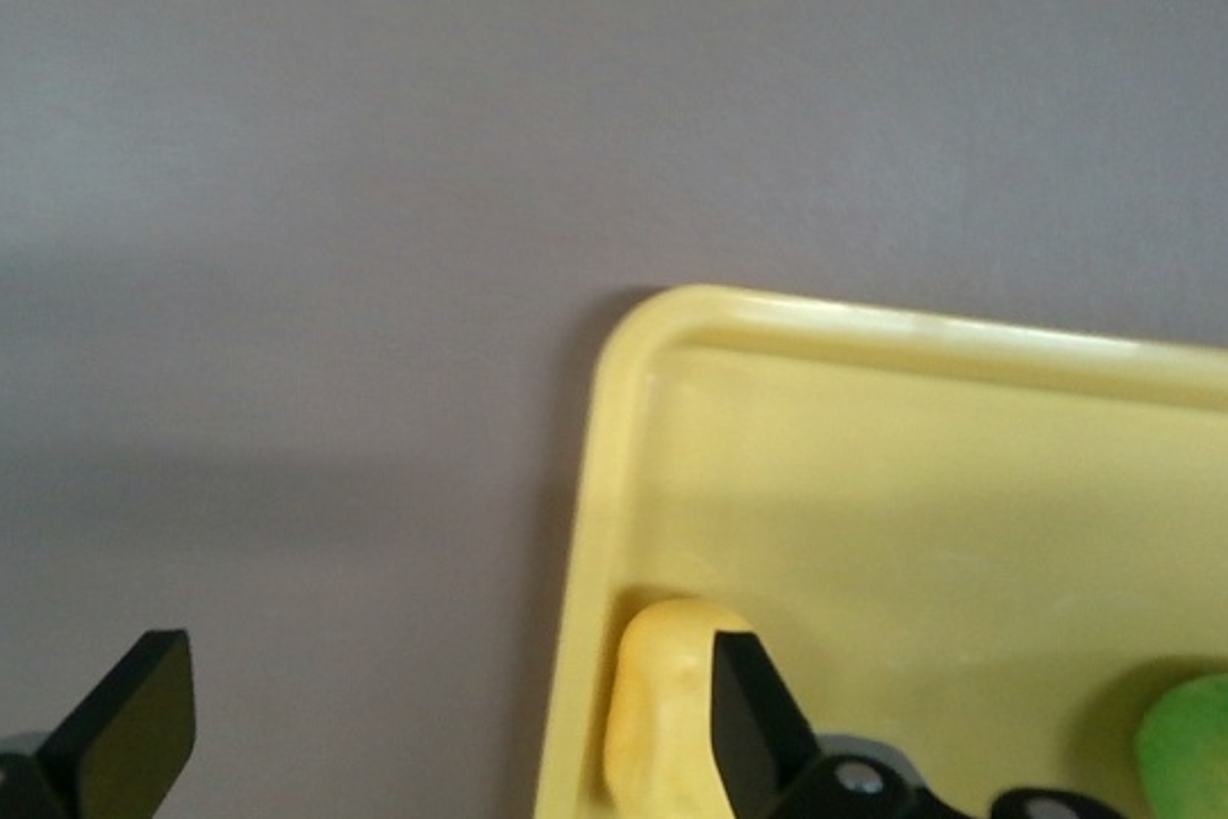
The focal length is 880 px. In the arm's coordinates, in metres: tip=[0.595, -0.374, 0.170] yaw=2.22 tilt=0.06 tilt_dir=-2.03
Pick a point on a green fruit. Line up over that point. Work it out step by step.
Green fruit: at (1181, 745)
Where the gripper would land: (494, 505)
Error right in the picture ≈ 0.238 m
Error up in the picture ≈ -0.082 m
Picture right, in the arm's axes = (cos(yaw), sin(yaw)) = (cos(2.22), sin(2.22)) = (-0.605, 0.797)
Picture up, in the arm's axes = (-sin(yaw), cos(yaw)) = (-0.797, -0.605)
Move = error right × picture right + error up × picture up = 0.238 × (-0.605, 0.797) + (-0.082) × (-0.797, -0.605) = (-0.079, 0.239) m
Target = tip + move = (0.595, -0.374) + (-0.079, 0.239) = (0.516, -0.135) m
Length of the move = √((-0.079)² + 0.239²) = 0.252 m
Lined up before the move (within 0.02 m)? 0.252 ≥ 0.02, so no
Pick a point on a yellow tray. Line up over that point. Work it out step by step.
Yellow tray: at (965, 522)
Where the gripper would land: (494, 505)
Error right in the picture ≈ 0.176 m
Error up in the picture ≈ -0.009 m
Picture right, in the arm's axes = (cos(yaw), sin(yaw)) = (cos(2.22), sin(2.22)) = (-0.605, 0.797)
Picture up, in the arm's axes = (-sin(yaw), cos(yaw)) = (-0.797, -0.605)
Move = error right × picture right + error up × picture up = 0.176 × (-0.605, 0.797) + (-0.009) × (-0.797, -0.605) = (-0.099, 0.146) m
Target = tip + move = (0.595, -0.374) + (-0.099, 0.146) = (0.496, -0.228) m
Length of the move = √((-0.099)² + 0.146²) = 0.176 m
Lined up before the move (within 0.02 m)? 0.176 ≥ 0.02, so no
